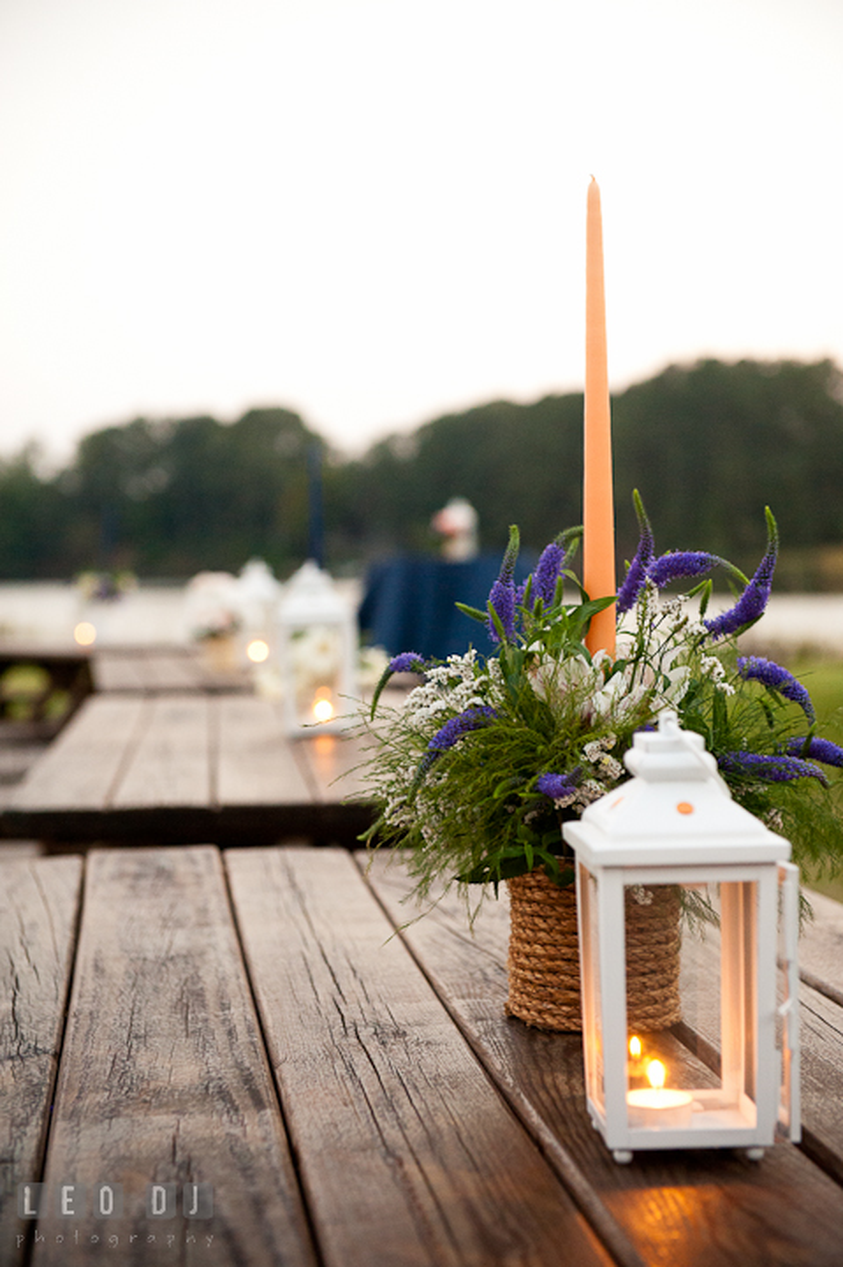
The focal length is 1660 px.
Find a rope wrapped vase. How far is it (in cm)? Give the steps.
Pixel: (562, 956)
Opposite edges: (509, 945), (678, 968)
Span in the image = √((678 - 509)² + (968 - 945)²) = 171 px
True span ≈ 10.6 cm
Depth = focal length · true span / span in the image = 1660 · 10.6 / 171 = 102.9 cm
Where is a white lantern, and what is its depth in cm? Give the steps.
Pixel: (718, 959)
Opposite edges: (666, 713), (704, 1146)
Span in the image = √((704 - 666)² + (1146 - 713)²) = 435 px
True span ≈ 23.5 cm
Depth = focal length · true span / span in the image = 1660 · 23.5 / 435 = 89.7 cm
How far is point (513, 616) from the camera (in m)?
1.034
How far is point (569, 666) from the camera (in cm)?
99.5
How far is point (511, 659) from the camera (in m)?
1.002
